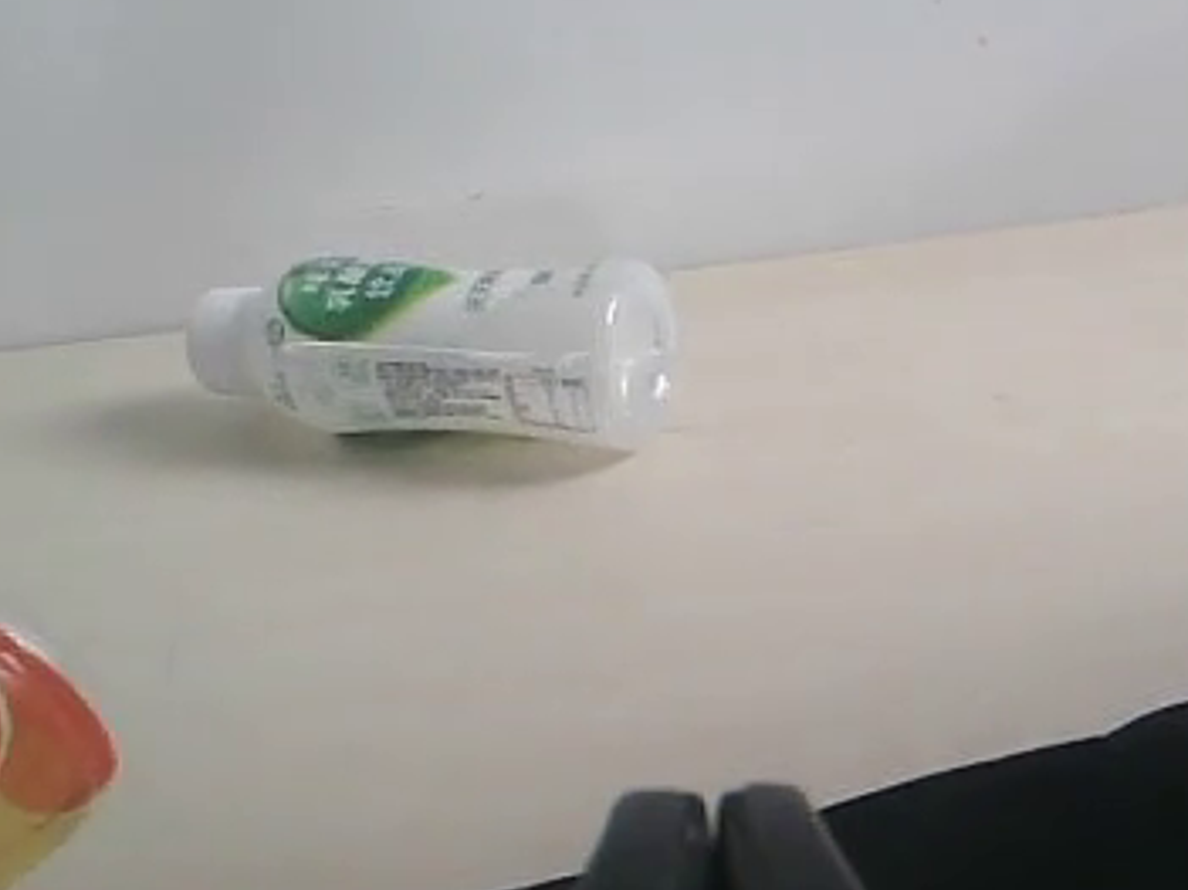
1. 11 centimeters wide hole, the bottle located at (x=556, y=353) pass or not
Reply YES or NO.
YES
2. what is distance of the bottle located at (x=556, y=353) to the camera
54.4 centimeters
